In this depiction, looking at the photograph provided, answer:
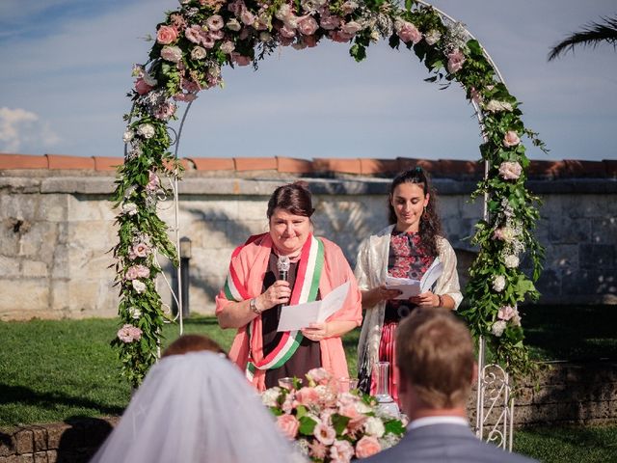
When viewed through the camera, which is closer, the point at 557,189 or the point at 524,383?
the point at 524,383

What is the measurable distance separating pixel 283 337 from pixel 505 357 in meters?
1.97

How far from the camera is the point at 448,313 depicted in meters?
2.38

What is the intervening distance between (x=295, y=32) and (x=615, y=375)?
4068 mm

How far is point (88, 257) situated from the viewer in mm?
10852

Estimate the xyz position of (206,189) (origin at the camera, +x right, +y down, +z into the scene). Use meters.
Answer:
(-1.38, -0.57, 11.33)

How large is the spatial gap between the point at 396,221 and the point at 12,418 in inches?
131

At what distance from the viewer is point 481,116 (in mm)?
5676

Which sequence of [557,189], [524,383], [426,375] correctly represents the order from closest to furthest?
[426,375] → [524,383] → [557,189]

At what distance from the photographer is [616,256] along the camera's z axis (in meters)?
12.6

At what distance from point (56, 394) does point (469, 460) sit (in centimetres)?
564

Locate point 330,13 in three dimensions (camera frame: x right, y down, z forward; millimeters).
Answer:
(138, -1391, 5320)

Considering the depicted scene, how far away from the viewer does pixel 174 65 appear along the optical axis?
17.7 feet

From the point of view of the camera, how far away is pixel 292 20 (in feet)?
17.3

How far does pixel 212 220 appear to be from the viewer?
11438mm

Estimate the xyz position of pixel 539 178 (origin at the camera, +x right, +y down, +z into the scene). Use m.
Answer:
(3.66, -0.83, 13.23)

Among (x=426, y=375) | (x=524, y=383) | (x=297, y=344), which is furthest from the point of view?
(x=524, y=383)

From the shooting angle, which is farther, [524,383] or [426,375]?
[524,383]

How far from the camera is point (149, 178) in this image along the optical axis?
5.61 m

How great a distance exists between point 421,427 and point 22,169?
33.0 ft

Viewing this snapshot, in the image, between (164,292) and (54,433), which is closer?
(54,433)

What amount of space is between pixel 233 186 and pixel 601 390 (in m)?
5.90

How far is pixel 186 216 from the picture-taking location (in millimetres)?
11359
